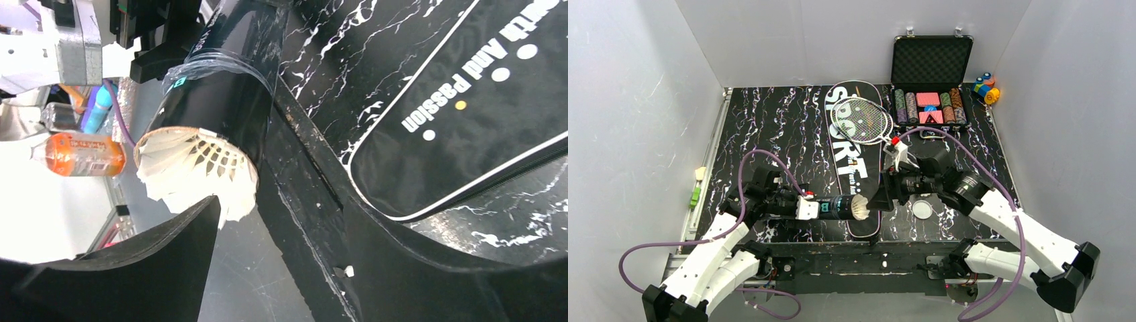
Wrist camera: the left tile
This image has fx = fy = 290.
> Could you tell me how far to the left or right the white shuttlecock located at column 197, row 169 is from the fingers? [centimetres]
About 4.7 cm left, I think.
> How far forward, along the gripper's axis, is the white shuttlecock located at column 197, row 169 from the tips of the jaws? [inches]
Something like 0.8 in.
